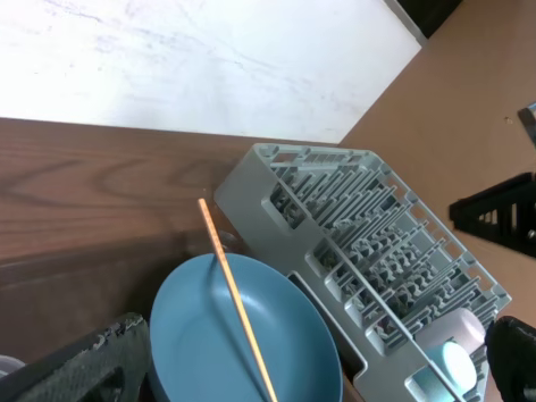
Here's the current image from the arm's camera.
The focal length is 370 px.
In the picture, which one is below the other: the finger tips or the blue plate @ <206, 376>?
the blue plate @ <206, 376>
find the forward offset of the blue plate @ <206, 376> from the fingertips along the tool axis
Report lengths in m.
0.159 m
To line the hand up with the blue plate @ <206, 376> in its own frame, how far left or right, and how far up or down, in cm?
left: 10.2 cm, then down: 21.5 cm
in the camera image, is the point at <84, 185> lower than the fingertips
no
